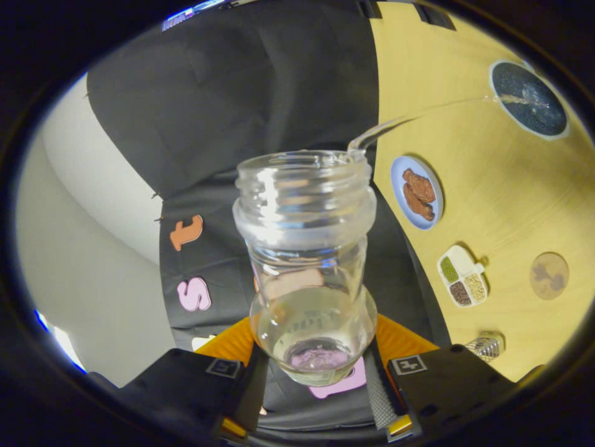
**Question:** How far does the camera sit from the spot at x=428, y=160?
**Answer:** about 348 millimeters

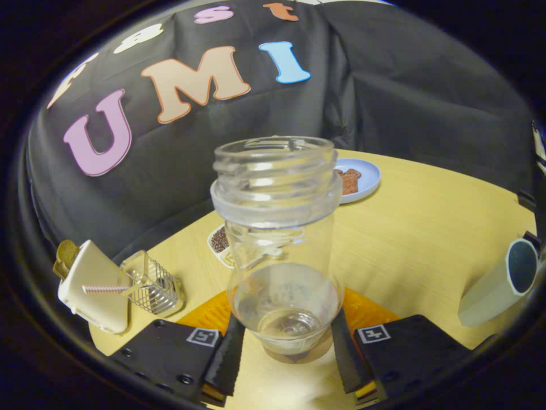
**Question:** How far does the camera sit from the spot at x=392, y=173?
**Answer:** about 414 millimeters

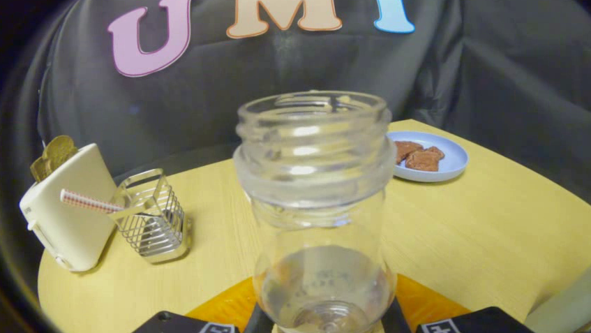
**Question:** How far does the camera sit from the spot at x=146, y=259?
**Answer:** about 214 millimeters

